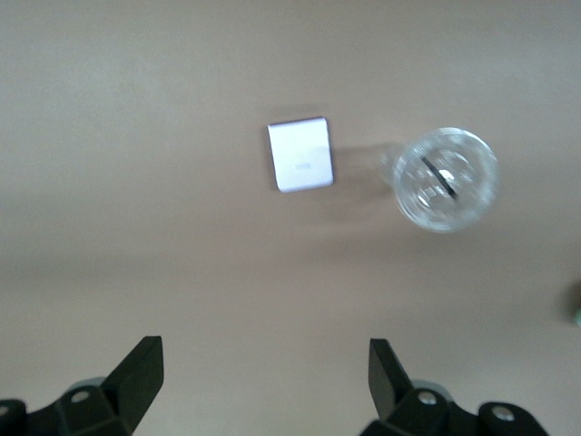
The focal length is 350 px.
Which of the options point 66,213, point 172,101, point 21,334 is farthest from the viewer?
point 21,334

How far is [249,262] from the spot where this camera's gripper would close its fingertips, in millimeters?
349

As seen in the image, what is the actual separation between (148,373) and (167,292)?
40.8 cm

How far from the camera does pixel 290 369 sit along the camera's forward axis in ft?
1.839

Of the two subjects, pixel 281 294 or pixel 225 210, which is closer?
pixel 225 210

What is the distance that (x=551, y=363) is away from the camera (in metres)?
0.572

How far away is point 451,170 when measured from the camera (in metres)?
0.339

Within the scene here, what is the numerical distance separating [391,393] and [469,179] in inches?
11.11

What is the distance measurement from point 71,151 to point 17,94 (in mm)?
89

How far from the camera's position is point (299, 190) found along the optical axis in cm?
48.3

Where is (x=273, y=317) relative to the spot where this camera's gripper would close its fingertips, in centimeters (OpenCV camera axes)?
(-1.8, 8.9, 37.0)

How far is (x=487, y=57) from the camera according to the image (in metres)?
0.443

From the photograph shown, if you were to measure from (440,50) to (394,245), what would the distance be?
0.263 meters

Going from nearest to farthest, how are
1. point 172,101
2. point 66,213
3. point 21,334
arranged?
point 172,101, point 66,213, point 21,334

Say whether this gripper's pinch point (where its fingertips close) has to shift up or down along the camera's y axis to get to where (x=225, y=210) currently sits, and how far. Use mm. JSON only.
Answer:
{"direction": "up", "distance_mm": 72}

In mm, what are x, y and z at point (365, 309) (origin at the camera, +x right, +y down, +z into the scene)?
(111, 137, 535)

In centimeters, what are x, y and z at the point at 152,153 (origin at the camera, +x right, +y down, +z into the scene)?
(-18.6, -8.7, 46.4)

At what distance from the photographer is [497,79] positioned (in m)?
0.450

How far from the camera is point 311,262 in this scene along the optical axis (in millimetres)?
512

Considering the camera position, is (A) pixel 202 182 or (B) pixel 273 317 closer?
(A) pixel 202 182

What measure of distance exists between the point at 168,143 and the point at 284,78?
173 millimetres

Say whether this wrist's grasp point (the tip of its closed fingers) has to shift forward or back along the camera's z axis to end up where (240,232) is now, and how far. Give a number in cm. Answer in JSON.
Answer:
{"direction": "forward", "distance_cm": 33.2}

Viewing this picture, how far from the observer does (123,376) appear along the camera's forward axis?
0.117 m

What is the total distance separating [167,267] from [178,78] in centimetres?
25.9

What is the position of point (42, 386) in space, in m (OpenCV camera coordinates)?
(-0.401, 0.267, 0.557)

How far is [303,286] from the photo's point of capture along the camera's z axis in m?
0.522

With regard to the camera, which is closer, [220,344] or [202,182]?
[202,182]
